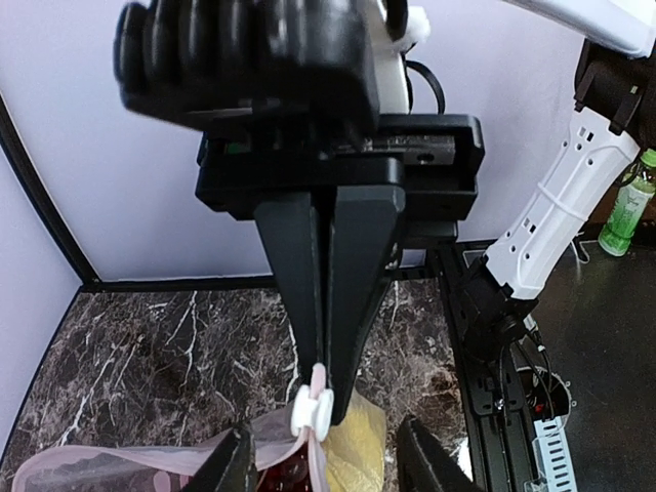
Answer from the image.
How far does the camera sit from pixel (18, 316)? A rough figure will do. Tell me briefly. In camera coordinates, pixel (18, 316) has a depth of 19 inches.
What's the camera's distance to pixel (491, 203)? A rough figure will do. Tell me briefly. The distance from the camera to pixel (491, 203) is 21 inches.
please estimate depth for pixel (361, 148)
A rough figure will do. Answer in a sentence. Relative to the camera, pixel (361, 148) sits at a depth of 4 inches.
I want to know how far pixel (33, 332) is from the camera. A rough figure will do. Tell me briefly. The distance between the lens and pixel (33, 332) is 20 inches.
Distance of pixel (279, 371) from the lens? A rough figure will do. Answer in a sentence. In this image, the depth of pixel (279, 371) is roughly 18 inches.
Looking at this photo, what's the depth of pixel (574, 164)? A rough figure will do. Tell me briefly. Measured from the camera, pixel (574, 164) is 10 inches away.
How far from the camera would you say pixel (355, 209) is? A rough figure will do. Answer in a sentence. The distance between the camera and pixel (355, 209) comes out to 4 inches.
